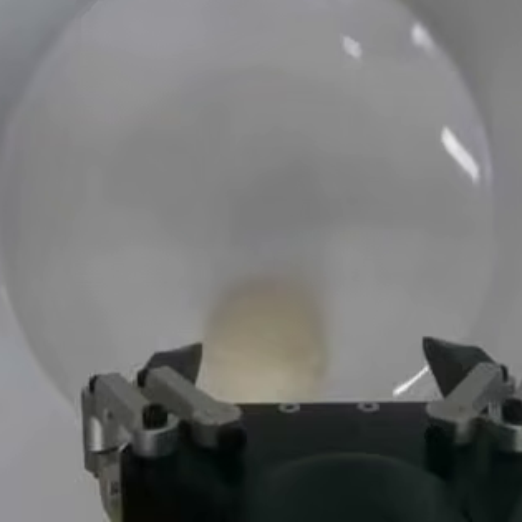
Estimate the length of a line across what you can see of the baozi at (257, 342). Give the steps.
Actual size ≈ 8.2 cm
Edge pixels: (203, 342), (325, 342)
Size in the image = 325 - 203 = 122 px
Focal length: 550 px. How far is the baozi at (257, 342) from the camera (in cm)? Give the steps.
Depth = focal length * actual size / size in the image = 550 * 8.2 / 122 = 37.0 cm
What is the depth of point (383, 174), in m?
0.37
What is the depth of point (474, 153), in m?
0.37
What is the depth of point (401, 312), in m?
0.38
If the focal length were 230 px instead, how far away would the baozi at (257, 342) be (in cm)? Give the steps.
Depth = focal length * actual size / size in the image = 230 * 8.2 / 122 = 15.5 cm
